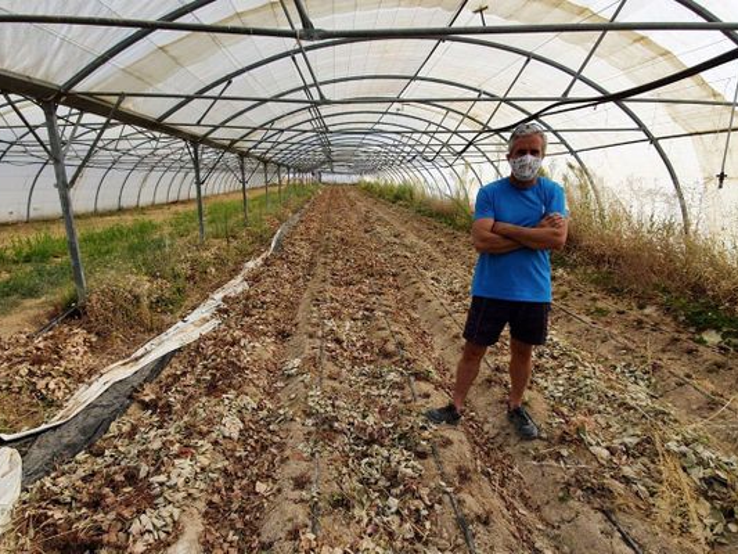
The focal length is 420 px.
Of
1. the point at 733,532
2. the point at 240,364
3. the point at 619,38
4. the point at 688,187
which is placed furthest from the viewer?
the point at 688,187

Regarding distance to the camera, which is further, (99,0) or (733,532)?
(99,0)

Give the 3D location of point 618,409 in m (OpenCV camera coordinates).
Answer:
(1.96, 1.04, 3.28)

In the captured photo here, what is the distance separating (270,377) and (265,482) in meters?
1.43

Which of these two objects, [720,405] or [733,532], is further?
[720,405]

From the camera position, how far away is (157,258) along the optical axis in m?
7.54

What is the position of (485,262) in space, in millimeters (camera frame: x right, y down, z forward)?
(776, -98, 2779)

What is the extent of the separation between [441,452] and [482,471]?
0.29 metres

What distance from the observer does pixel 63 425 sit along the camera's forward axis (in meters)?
3.15

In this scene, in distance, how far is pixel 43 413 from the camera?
11.4ft

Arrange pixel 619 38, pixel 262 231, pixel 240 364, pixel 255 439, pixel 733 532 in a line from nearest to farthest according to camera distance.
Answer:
pixel 733 532
pixel 255 439
pixel 240 364
pixel 619 38
pixel 262 231

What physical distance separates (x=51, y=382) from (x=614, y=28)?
17.2ft

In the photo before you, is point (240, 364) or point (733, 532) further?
point (240, 364)

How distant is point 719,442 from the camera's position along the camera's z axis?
2867mm

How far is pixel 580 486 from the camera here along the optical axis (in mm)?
2562

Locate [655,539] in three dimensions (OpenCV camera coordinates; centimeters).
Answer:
(151, 138, 219)

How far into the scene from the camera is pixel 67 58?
4.19m

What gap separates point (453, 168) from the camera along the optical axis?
14344mm

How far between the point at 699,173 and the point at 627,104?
1496 mm

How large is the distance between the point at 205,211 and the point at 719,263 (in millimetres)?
17136

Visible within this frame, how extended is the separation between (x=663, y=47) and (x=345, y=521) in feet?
19.6

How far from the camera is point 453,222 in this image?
13041mm

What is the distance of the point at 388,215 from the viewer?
16.9 metres
